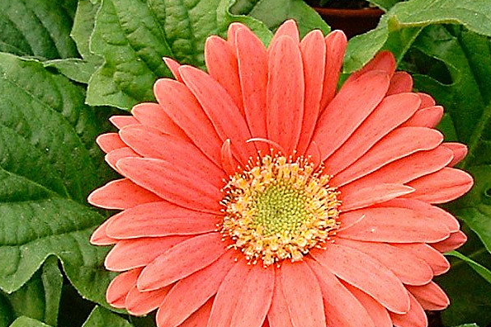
### distance camera the gerbera flower located at <280, 206>
0.425 metres.

### I want to know how far the pink petal located at <285, 93> is from the camera.
0.417 metres.

### Say the depth of the flower disc floret.
0.425 metres.

### Depth to the point at <173, 249>, please.
0.405 metres.

### What is the distance between the camera and the point at <449, 33>?
0.467 metres.

